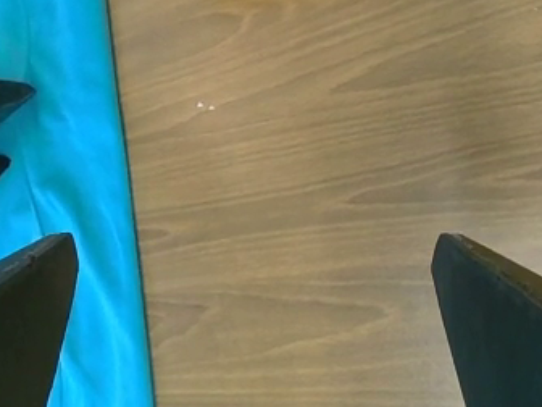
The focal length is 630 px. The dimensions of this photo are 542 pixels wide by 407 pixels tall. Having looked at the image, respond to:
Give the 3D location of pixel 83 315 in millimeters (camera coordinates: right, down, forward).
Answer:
(-152, 89, 520)

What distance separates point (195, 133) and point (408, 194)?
0.17 meters

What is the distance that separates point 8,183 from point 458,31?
0.39 m

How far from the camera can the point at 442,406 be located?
39.7cm

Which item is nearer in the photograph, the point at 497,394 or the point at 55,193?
the point at 497,394

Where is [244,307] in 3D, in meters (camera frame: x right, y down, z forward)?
(-0.019, 0.072, 0.460)

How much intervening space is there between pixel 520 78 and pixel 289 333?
0.720 ft

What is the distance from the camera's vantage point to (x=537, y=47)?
1.209 ft

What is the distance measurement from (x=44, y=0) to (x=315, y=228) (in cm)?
30.3

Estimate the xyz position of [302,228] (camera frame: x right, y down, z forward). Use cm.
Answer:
(2.1, 1.6, 43.8)

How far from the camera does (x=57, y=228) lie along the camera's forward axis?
1.711 ft

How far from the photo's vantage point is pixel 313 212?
0.43 m

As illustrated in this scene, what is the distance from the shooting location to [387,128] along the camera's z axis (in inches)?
16.15

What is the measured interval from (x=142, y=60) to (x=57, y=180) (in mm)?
122

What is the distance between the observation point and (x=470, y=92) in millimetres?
386

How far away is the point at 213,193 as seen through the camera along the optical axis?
47.0 centimetres

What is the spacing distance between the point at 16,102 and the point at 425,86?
305 mm

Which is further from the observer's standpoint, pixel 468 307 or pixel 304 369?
pixel 304 369

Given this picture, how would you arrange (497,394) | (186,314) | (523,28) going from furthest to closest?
(186,314) > (523,28) > (497,394)

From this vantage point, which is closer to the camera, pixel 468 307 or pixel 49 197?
pixel 468 307

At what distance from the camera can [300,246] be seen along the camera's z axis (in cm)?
43.9

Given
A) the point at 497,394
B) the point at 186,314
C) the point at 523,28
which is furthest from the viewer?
the point at 186,314

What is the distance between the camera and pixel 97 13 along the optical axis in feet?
1.68
